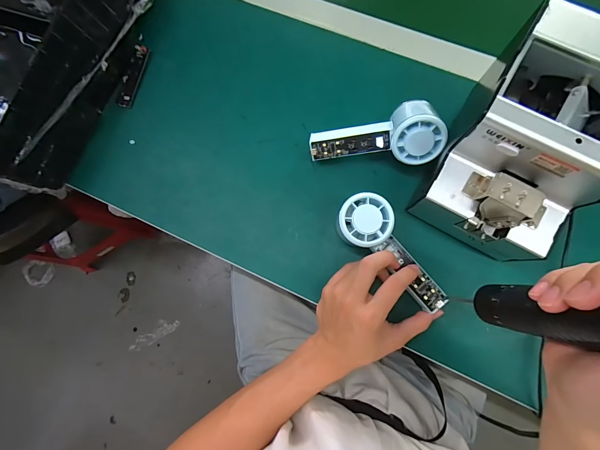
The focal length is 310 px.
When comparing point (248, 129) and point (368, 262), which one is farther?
point (248, 129)

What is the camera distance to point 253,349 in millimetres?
549

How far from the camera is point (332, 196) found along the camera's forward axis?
0.398 metres

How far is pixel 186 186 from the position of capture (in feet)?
1.353

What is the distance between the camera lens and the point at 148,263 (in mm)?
1136

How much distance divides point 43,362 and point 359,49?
1.639 metres

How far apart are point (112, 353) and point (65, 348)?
1.238ft

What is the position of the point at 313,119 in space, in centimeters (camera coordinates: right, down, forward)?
(1.8, -14.2, 41.5)

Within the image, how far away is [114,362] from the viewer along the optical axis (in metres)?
1.120

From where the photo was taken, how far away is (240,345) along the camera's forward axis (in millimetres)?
566

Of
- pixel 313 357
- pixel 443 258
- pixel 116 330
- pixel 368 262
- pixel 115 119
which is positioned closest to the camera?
pixel 368 262

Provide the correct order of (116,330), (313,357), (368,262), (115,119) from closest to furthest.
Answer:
1. (368,262)
2. (313,357)
3. (115,119)
4. (116,330)

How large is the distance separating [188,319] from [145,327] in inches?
6.16

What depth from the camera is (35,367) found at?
1.255m

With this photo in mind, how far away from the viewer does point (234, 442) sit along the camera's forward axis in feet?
1.051

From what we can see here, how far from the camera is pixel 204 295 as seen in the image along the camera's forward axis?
1127 mm

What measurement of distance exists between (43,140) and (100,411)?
1.150m

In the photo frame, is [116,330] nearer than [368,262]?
No

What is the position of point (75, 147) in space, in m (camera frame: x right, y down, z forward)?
(-0.315, -0.110, 0.432)

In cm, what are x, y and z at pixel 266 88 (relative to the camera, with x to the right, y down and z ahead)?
(-4.7, -19.1, 42.8)

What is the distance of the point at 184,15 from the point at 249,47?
0.113 meters

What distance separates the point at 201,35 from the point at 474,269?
49.2cm
